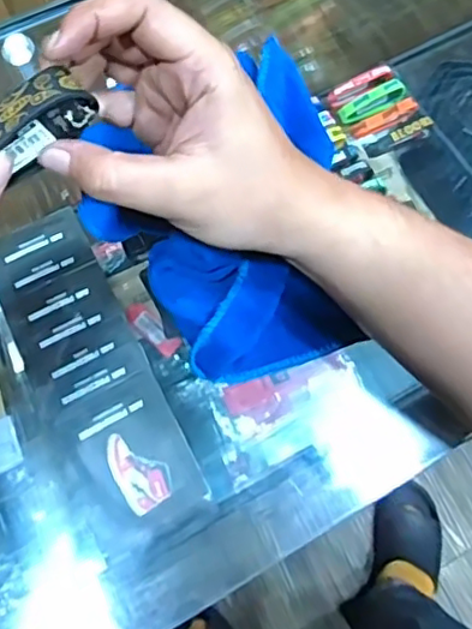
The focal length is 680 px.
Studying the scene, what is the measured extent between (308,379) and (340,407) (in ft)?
0.188

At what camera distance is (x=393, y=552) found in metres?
1.641

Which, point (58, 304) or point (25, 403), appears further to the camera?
point (25, 403)

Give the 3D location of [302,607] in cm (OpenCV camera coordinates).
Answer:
(11.9, 56.0, 158.8)

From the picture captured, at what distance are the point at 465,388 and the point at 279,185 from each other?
0.146 m

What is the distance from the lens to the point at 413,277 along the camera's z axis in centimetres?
34.5

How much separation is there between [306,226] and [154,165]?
8.0 centimetres

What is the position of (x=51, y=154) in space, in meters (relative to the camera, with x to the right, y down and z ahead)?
(-0.086, -0.074, 0.302)

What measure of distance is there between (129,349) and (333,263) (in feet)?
1.281

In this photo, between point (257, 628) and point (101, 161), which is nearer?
point (101, 161)

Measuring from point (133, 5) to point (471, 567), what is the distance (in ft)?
5.311

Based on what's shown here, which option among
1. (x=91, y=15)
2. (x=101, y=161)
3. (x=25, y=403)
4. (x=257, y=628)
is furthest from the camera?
(x=257, y=628)

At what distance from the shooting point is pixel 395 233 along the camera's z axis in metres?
0.346

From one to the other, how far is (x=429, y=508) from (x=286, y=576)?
0.327 meters

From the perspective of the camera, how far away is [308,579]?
160.3 cm

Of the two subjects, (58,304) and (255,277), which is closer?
(255,277)

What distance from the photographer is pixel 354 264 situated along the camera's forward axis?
34.4 centimetres

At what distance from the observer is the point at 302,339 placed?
0.424 m

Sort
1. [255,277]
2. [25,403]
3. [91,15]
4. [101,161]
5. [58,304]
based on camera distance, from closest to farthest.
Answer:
[91,15], [101,161], [255,277], [58,304], [25,403]

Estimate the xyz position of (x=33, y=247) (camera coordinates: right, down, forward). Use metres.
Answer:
(-0.222, -0.073, 0.726)

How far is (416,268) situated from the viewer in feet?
1.132

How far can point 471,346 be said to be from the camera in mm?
359

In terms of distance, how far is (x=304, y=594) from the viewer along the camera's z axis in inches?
62.79
